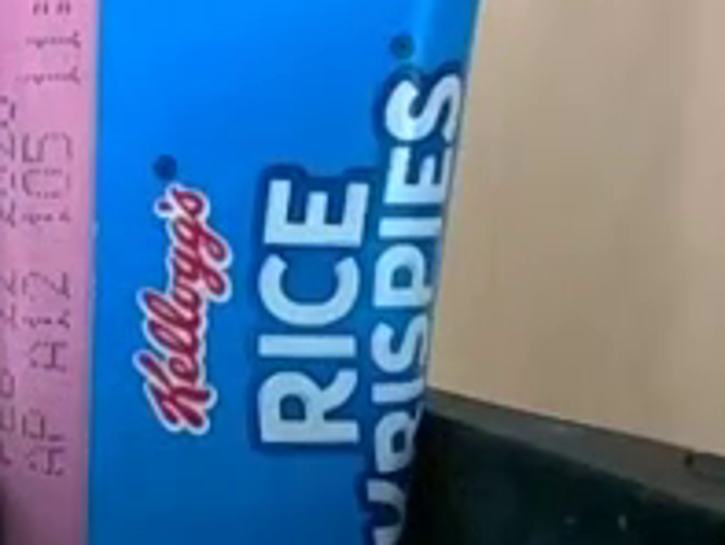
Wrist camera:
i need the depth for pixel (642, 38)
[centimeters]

The camera sees pixel (642, 38) at a depth of 25.5cm.

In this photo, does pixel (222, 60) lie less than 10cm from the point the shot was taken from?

yes

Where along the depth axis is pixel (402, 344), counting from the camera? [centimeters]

Measured from the camera, pixel (402, 344) is 8.7cm away.

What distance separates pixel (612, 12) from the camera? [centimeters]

Pixel (612, 12) appears at a camera distance of 25.5cm.

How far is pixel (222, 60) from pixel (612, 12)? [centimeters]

distance from pixel (222, 60) to pixel (612, 12) is roughly 18.9cm

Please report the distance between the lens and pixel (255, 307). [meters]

The distance between the lens and pixel (255, 307) is 0.084m.

